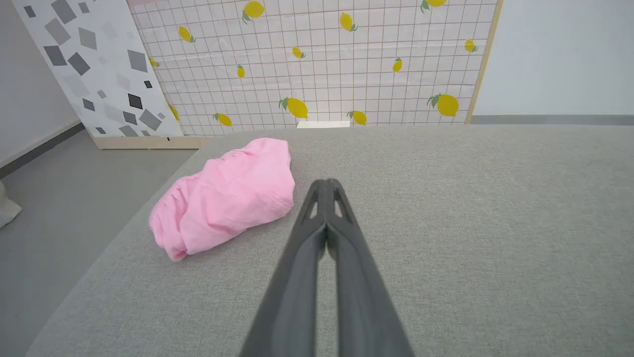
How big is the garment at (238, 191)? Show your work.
Actual size: about 15.4 cm
Opposite edges: (151, 229), (289, 169)
Size in the image = sqrt((289 - 151)^2 + (229 - 169)^2) = 150 px
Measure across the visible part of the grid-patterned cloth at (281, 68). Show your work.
Actual size: about 123.0 cm
Opposite edges: (155, 68), (479, 68)
Size in the image = 479 - 155 = 324 px
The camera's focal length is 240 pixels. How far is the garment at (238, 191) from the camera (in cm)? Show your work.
Distance = focal length * actual size / size in the image = 240 * 15.4 / 150 = 24.6 cm
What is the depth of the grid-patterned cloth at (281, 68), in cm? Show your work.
Distance = focal length * actual size / size in the image = 240 * 123.0 / 324 = 91.1 cm
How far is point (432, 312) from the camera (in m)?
0.201
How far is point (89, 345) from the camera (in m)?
0.207
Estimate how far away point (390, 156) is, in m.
0.377
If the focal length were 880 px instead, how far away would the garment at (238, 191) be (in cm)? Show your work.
Distance = focal length * actual size / size in the image = 880 * 15.4 / 150 = 90.3 cm
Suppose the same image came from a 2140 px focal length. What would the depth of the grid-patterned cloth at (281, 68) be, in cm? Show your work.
Distance = focal length * actual size / size in the image = 2140 * 123.0 / 324 = 812.4 cm
